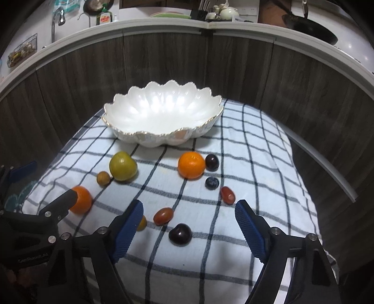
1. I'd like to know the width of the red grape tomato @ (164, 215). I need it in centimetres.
About 2.0 centimetres
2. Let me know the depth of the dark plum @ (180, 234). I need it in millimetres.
About 151 millimetres
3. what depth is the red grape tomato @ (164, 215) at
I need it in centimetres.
About 17.2 centimetres
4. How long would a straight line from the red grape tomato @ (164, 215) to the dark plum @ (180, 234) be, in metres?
About 0.035 metres
